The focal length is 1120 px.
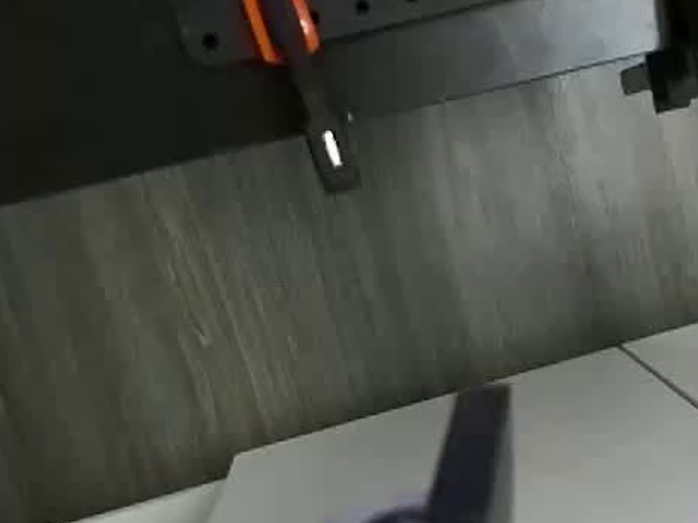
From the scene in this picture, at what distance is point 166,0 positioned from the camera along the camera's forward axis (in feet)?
1.690

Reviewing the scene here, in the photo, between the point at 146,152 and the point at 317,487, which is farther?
the point at 317,487

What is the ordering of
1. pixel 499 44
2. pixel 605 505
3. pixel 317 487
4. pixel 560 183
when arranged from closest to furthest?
pixel 499 44
pixel 605 505
pixel 317 487
pixel 560 183

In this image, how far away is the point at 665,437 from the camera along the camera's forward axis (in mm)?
922

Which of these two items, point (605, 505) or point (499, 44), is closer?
point (499, 44)

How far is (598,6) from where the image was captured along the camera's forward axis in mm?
516

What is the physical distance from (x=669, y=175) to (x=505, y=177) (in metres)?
0.205

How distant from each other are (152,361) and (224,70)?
2.861ft

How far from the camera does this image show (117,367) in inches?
53.28

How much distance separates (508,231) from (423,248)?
104 millimetres

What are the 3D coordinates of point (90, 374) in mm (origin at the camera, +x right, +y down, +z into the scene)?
(-283, 130, 1355)

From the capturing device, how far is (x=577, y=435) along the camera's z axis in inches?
39.59

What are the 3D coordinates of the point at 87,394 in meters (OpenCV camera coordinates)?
(-0.286, 0.152, 1.357)

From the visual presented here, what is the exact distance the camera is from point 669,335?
4.209 ft

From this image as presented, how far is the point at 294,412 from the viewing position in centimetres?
135.8

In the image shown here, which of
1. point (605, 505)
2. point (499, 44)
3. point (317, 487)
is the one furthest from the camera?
point (317, 487)

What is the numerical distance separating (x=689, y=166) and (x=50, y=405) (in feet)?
2.605

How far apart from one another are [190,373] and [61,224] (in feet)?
0.707

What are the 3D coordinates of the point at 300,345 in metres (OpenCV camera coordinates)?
(-0.053, 0.100, 1.351)

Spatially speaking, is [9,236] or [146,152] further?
[9,236]

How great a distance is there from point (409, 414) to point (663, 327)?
33.9 cm

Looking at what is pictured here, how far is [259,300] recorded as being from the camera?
1347 millimetres

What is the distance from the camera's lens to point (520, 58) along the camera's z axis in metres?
0.518
